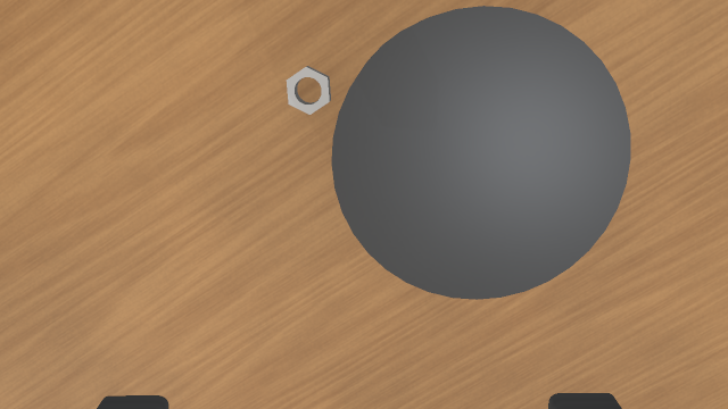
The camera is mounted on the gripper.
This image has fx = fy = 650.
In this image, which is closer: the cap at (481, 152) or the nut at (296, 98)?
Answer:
It looks like the cap is nearer.
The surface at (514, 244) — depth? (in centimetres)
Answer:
The surface at (514, 244) sits about 13.5 centimetres away.
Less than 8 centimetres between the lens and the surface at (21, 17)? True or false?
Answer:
false
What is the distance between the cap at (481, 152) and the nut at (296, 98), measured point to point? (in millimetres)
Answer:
47 millimetres
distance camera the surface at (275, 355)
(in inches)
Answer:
6.8 inches.
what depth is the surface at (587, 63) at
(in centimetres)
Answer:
Approximately 12.6 centimetres.
